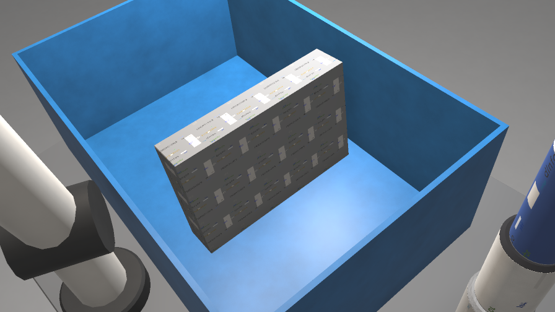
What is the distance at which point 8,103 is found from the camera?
232.6 cm

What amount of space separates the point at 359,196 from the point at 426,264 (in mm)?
152

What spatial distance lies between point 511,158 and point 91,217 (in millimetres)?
1710

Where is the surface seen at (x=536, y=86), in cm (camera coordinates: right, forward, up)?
(110.4, 210.8, 29.7)

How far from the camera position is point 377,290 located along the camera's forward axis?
2.032 feet

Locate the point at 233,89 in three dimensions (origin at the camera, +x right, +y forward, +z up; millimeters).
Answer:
(-88, 999, 134)

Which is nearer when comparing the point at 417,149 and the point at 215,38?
the point at 417,149

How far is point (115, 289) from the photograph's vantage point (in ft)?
2.218

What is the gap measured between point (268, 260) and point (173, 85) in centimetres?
44.6

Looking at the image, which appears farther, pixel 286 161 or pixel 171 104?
pixel 171 104

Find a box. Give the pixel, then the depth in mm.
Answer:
(258, 148), 698 mm

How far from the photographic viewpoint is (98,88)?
0.896 m

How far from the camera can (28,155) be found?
1.492 ft

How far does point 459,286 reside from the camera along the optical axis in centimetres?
69.2

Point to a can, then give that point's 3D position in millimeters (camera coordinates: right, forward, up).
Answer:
[511,277], at (228, 482, -118)

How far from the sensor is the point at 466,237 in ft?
2.430

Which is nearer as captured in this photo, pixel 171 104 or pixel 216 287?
pixel 216 287

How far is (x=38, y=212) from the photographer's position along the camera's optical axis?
1.607 feet

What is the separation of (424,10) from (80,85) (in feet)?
6.851
